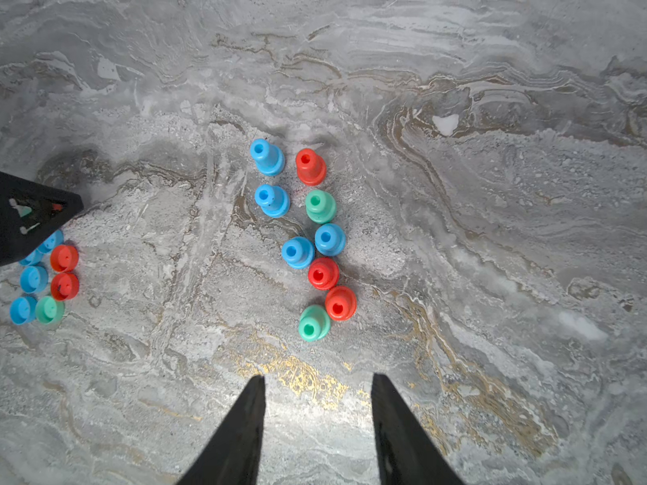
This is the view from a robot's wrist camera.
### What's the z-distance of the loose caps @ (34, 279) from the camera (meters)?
approximately 0.284 m

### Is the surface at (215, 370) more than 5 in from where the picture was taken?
yes

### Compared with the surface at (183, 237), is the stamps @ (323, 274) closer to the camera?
yes

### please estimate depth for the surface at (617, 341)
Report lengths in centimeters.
approximately 20.5 cm

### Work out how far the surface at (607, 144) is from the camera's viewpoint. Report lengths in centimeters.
approximately 21.6 cm

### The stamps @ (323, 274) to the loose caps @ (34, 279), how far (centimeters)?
approximately 31.3 cm

